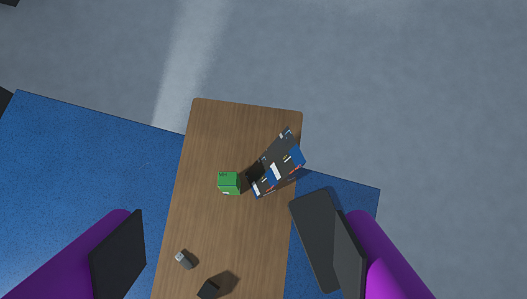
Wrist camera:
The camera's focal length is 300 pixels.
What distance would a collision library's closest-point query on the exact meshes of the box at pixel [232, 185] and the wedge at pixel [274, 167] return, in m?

0.012

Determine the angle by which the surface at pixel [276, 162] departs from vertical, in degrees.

20

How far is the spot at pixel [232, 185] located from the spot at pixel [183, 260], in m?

0.168

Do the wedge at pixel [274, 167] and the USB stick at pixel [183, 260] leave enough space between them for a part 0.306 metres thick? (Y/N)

N

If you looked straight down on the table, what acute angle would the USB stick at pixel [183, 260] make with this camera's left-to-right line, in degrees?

40

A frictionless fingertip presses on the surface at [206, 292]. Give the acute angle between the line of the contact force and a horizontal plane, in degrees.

90

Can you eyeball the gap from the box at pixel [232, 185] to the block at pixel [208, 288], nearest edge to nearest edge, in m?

0.140

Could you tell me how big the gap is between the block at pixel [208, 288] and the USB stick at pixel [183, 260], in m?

0.032

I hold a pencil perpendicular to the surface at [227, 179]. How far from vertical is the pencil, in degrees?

0

